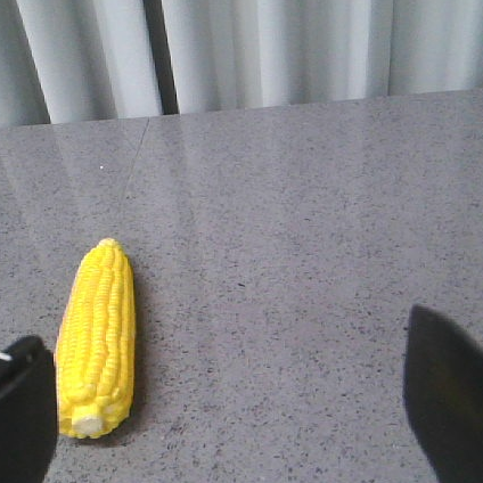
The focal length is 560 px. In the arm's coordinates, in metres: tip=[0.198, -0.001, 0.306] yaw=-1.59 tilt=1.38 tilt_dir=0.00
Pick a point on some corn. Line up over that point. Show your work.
Corn: pixel (98, 340)
Spot straight below the gripper: below the image
Error right in the image: about -0.099 m
Error up in the image: about 0.171 m
Image right, in the arm's axes = (cos(yaw), sin(yaw)) = (cos(-1.59), sin(-1.59)) = (-0.019, -1.000)
Image up, in the arm's axes = (-sin(yaw), cos(yaw)) = (1.000, -0.019)
Move = error right * image right + error up * image up = -0.099 * (-0.019, -1.000) + 0.171 * (1.000, -0.019) = (0.173, 0.096) m
New position = tip + move = (0.198, -0.001) + (0.173, 0.096) = (0.371, 0.095) m
Distance to move = sqrt(0.173^2 + 0.096^2) = 0.198 m
Lined up already (within 0.02 m)? 0.198 >= 0.02, so no
